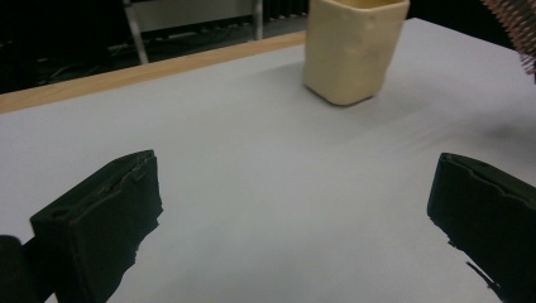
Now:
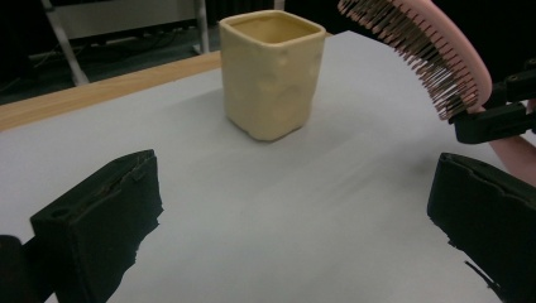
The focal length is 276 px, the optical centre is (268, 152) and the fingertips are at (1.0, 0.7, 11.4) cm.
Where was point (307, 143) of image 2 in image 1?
[380, 109]
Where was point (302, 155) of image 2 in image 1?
[376, 119]
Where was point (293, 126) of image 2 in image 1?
[367, 94]
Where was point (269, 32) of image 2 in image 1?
[357, 1]
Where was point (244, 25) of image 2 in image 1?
out of view
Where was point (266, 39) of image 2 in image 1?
[356, 5]
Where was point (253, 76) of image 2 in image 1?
[340, 40]
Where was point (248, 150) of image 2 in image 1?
[322, 114]
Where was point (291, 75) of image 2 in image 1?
[374, 40]
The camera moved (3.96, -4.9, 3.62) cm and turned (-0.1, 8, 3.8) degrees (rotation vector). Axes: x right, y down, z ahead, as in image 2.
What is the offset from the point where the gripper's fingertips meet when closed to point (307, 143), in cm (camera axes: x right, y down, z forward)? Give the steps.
Match in image 1: (380, 109)
Lens distortion: small
Corrected for the turn = (380, 109) rotated by (0.1, -8, -3.8) degrees = (334, 105)
Parallax in y = 105 - 143 = -38 px
Pixels from centre = 105 - 152 = -47 px
Depth = (focal length × move down - pixels from centre × move ahead) / parallax = (276 × (-4.9) - (-47) × 3.62) / (-38) = (-1352.4 - (-170.14)) / (-38) = -1182.26 / (-38) = 31.1 cm
Right of the camera = (x - centre x) × depth / focal length = (307 - 268) × 31.1 / 276 = 4.4 cm
Down from the camera = (y - centre y) × depth / focal length = (143 - 152) × 31.1 / 276 = -1.0 cm
Offset = (right, down, depth) - fingertips = (4.4, -1.0, 31.1) - (1.0, 0.7, 11.4) = (3.4, -1.7, 19.7) cm
Is that point where the fingertips would close? no
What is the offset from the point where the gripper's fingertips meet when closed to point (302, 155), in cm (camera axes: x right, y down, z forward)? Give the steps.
Match in image 1: (376, 119)
Lens distortion: small
Corrected for the turn = (376, 119) rotated by (0.1, -8, -3.8) degrees = (331, 114)
Parallax in y = 114 - 155 = -41 px
Pixels from centre = 114 - 152 = -38 px
Depth = (focal length × move down - pixels from centre × move ahead) / parallax = (276 × (-4.9) - (-38) × 3.62) / (-41) = (-1352.4 - (-137.56)) / (-41) = -1214.84 / (-41) = 29.6 cm
Right of the camera = (x - centre x) × depth / focal length = (302 - 268) × 29.6 / 276 = 3.6 cm
Down from the camera = (y - centre y) × depth / focal length = (155 - 152) × 29.6 / 276 = 0.3 cm
Offset = (right, down, depth) - fingertips = (3.6, 0.3, 29.6) - (1.0, 0.7, 11.4) = (2.6, -0.4, 18.2) cm
Is that point where the fingertips would close? no
